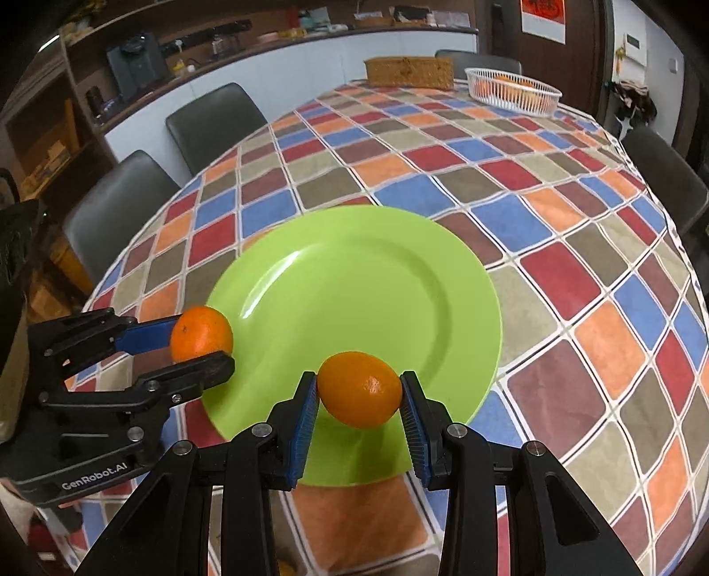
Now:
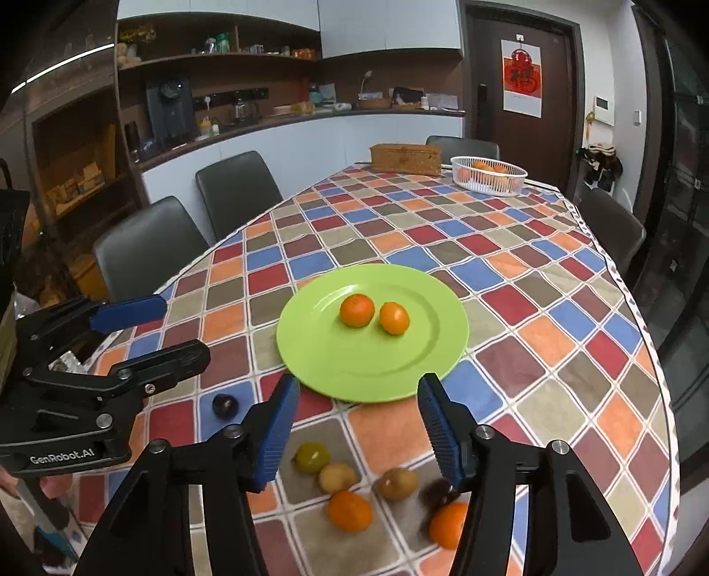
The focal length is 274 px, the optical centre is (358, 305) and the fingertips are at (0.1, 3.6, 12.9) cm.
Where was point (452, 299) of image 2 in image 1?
[473, 268]
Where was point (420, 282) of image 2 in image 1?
[422, 239]
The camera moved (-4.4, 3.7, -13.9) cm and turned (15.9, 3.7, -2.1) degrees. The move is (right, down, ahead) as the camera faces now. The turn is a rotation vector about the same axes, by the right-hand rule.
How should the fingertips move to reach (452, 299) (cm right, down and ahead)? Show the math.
Same point in image 1: (473, 268)
Lens distortion: small
Corrected for the turn = (473, 268) rotated by (-15.9, -3.7, 2.1) degrees = (453, 348)
Parallax in y = 348 - 299 = 49 px
Pixels from centre = 348 - 305 = 43 px
Depth = (focal length × move down - pixels from centre × move ahead) / parallax = (274 × 3.7 - 43 × (-13.9)) / 49 = (1013.8 - (-597.7)) / 49 = 1611.5 / 49 = 32.9 cm
Right of the camera ≈ 11.7 cm
Down from the camera ≈ -0.8 cm
From the fingertips = (right, down, depth) - fingertips = (11.7, -0.8, 32.9) - (0.1, 3.6, 12.9) = (11.6, -4.4, 20.0) cm
Would the fingertips close on that exact spot? no
